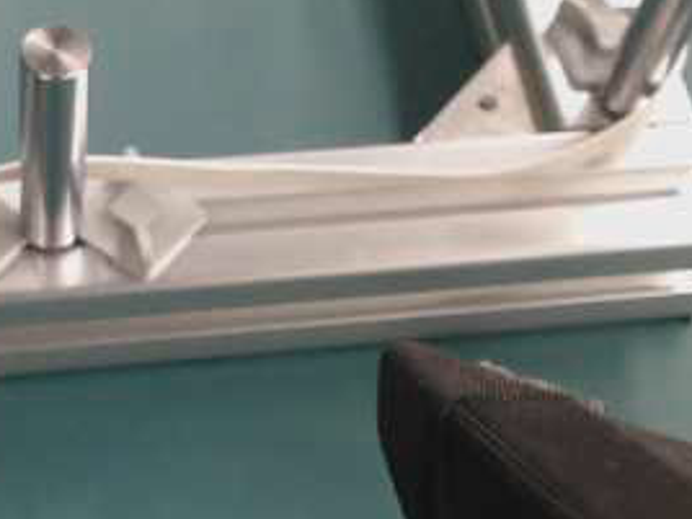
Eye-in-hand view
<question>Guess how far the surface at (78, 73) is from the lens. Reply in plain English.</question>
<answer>Estimated at 27.2 cm.</answer>
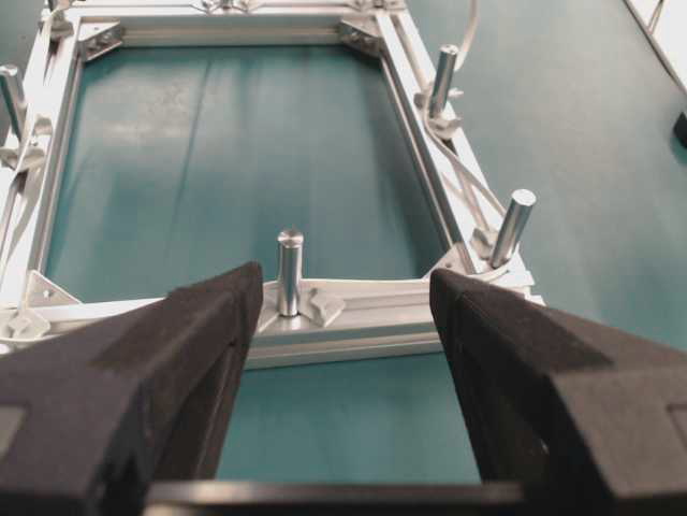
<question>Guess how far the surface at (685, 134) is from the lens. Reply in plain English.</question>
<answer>Estimated at 54.1 cm.</answer>
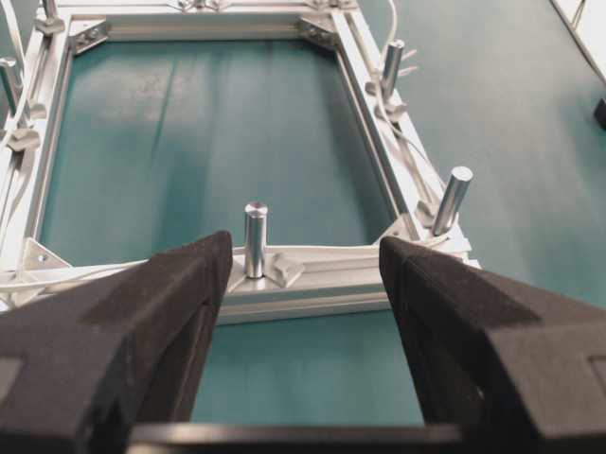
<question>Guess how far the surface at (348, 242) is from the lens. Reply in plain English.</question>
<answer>Estimated at 42.2 cm.</answer>
